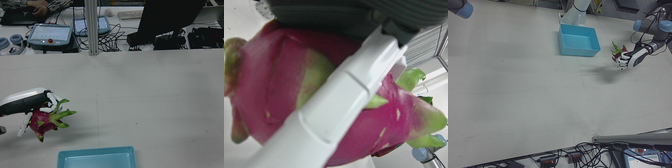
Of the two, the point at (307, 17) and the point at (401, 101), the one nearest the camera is the point at (307, 17).
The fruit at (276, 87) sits 3.4 in from the camera.
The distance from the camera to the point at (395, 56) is 3.2 in.
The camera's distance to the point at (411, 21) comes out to 2.7 in.
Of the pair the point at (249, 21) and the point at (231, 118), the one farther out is the point at (249, 21).
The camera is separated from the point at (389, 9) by 2.7 in.
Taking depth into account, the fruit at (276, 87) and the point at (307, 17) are 1.6 in apart.
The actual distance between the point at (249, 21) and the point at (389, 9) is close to 22.4 in.
